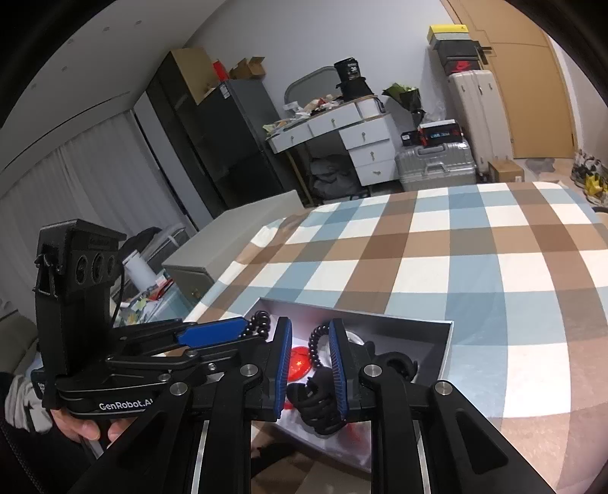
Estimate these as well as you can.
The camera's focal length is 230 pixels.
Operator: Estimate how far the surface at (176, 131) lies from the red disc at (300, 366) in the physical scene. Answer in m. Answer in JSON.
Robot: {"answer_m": 2.933}
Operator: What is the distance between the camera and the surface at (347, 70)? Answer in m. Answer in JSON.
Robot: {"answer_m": 1.146}
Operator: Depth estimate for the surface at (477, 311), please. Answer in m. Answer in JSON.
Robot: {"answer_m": 0.176}
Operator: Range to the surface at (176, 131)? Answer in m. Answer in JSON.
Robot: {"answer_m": 2.071}
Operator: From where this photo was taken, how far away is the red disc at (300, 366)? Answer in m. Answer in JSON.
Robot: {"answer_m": 0.208}
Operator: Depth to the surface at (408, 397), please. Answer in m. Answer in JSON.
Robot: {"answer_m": 0.066}
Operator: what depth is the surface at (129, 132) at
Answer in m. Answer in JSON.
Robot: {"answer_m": 2.144}
